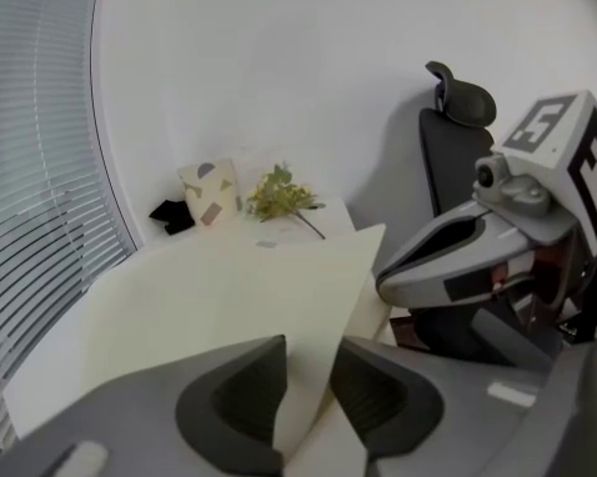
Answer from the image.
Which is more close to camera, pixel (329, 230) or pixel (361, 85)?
Pixel (329, 230)

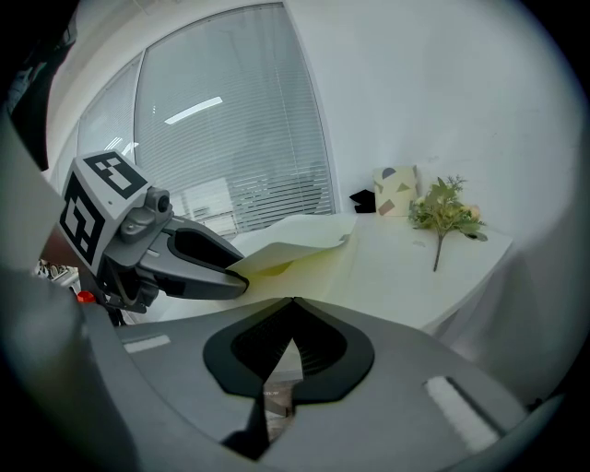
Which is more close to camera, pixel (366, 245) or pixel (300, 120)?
Pixel (366, 245)

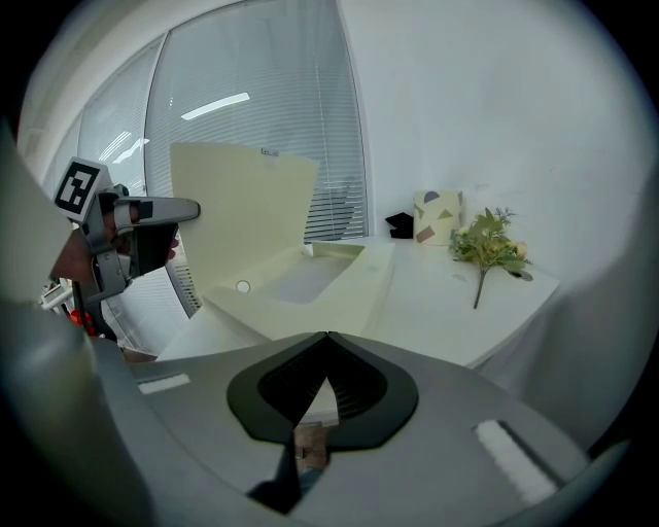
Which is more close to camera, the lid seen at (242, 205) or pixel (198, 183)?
Pixel (198, 183)

